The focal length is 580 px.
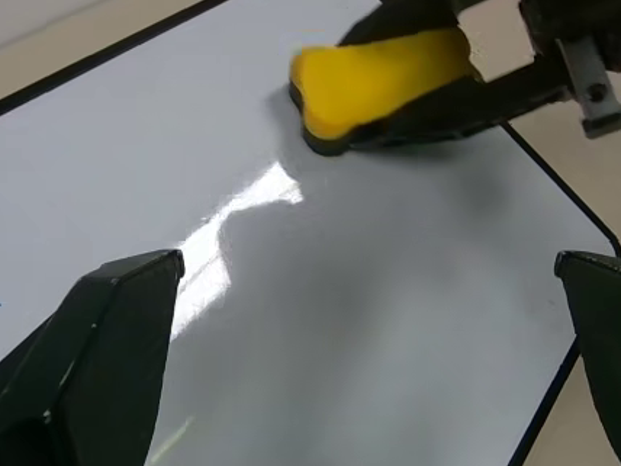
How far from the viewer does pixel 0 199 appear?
0.163 m

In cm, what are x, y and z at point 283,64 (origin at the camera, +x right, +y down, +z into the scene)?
(-1.0, -6.6, 22.3)

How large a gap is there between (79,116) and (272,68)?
7.5 centimetres

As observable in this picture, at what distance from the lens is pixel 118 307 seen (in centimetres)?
7.6

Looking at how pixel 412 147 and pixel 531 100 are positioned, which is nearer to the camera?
pixel 531 100

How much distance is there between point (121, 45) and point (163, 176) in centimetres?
5.2

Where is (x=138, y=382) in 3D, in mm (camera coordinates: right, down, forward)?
(-25, 21, 83)

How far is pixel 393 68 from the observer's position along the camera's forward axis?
0.204 m

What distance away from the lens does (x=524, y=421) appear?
0.660 ft

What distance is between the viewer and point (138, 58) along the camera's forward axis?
199 mm

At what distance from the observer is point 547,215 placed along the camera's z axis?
0.246m

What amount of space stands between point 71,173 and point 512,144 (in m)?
0.183

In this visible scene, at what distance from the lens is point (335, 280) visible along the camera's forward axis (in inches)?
7.66

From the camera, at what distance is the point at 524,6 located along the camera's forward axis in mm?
171

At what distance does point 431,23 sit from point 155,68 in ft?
0.330

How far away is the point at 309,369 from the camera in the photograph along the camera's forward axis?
179 millimetres

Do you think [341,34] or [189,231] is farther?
[341,34]

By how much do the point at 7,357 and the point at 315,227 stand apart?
138mm

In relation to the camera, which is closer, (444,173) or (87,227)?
(87,227)

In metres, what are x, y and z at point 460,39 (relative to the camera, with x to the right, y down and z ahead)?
(0.056, -0.073, 0.211)

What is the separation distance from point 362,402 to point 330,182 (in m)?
0.078
